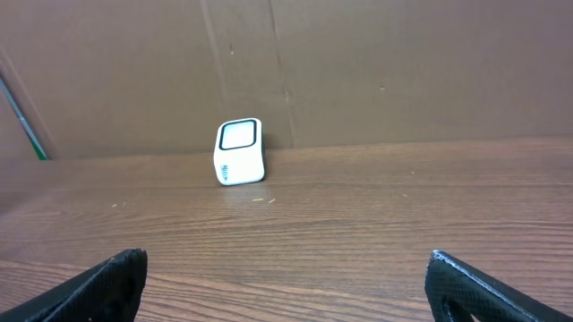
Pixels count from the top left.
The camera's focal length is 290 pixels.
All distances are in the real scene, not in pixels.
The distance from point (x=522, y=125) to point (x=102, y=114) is 38 inches.
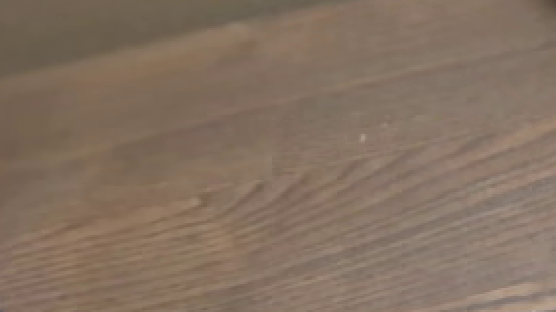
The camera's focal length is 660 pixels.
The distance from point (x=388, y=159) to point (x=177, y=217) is 5 inches.
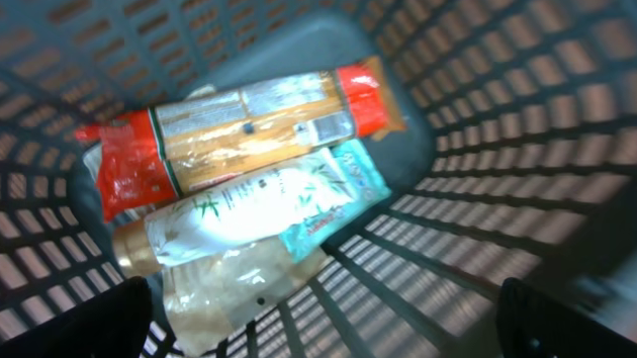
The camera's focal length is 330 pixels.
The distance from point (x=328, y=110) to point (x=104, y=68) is 8 inches.
